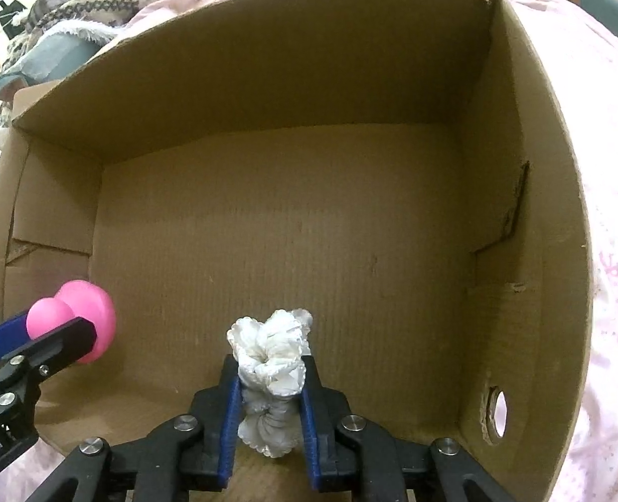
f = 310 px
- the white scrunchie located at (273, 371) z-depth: 0.094 m
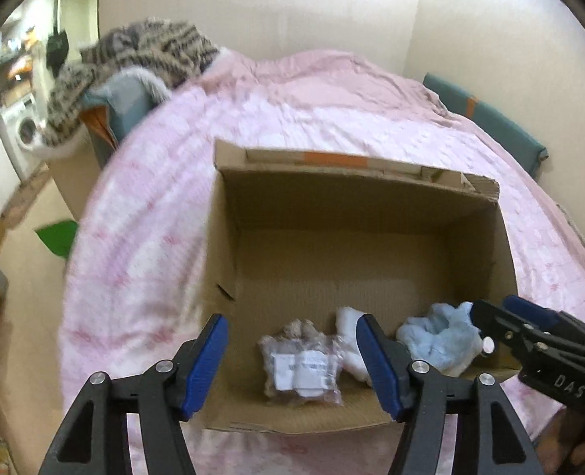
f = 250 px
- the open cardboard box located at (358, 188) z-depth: 0.199 m
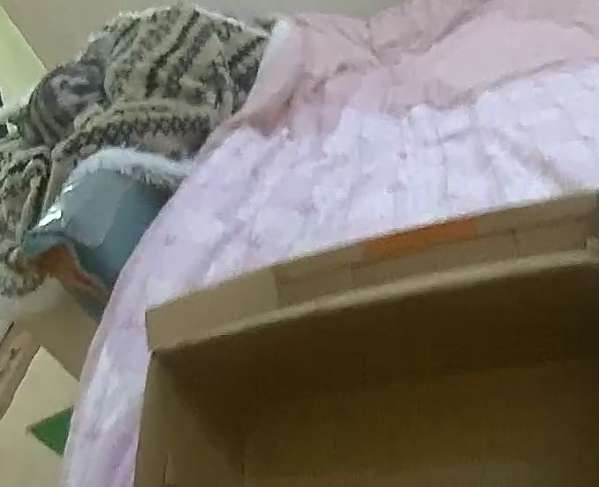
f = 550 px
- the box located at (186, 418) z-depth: 0.340 m
